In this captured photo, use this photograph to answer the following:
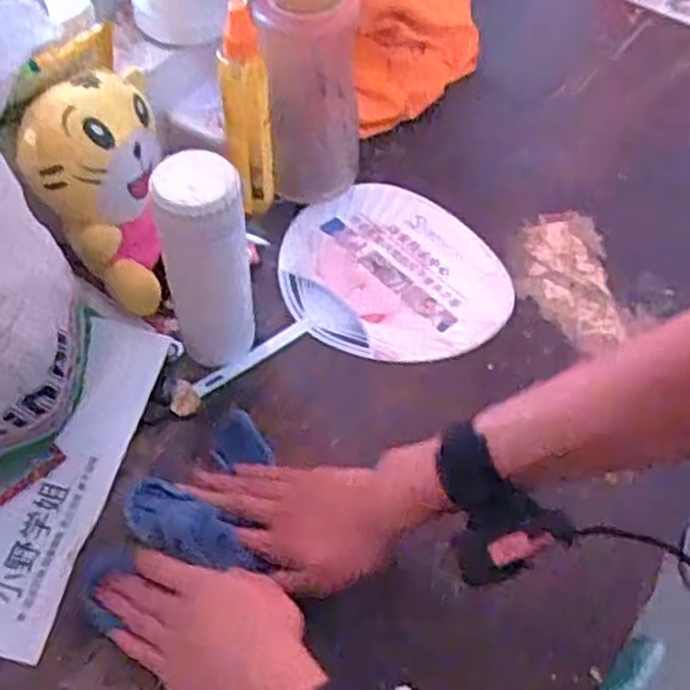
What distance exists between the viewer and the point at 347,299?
73.5cm

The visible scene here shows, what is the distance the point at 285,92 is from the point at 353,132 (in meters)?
0.094

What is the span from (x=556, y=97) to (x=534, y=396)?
62.2 centimetres

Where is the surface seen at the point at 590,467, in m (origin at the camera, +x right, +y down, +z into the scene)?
(0.139, 0.069, 0.459)

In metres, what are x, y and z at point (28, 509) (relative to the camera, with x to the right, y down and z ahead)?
(-0.237, 0.123, 0.603)

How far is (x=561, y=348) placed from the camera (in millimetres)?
706

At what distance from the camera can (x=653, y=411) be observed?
0.433 meters

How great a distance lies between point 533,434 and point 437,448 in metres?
0.065

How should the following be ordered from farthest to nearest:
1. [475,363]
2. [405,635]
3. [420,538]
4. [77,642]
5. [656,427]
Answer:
[475,363], [405,635], [77,642], [420,538], [656,427]

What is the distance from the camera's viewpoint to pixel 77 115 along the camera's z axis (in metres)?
0.622

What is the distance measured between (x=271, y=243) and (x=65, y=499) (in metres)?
0.310

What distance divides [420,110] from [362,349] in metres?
0.321

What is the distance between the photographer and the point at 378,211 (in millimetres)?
800

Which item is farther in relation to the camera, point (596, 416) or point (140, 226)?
point (140, 226)

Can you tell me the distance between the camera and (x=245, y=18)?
0.650 metres

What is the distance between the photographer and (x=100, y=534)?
1.964 feet

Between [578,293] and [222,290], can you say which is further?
[578,293]

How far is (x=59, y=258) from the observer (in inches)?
21.43

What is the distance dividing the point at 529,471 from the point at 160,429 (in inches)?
12.65

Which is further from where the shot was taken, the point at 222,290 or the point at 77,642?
the point at 222,290

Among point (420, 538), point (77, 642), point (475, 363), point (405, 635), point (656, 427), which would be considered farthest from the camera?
point (475, 363)

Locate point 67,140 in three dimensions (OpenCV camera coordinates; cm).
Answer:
(-21.1, -15.6, 61.4)

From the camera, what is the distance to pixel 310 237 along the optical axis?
0.776 metres
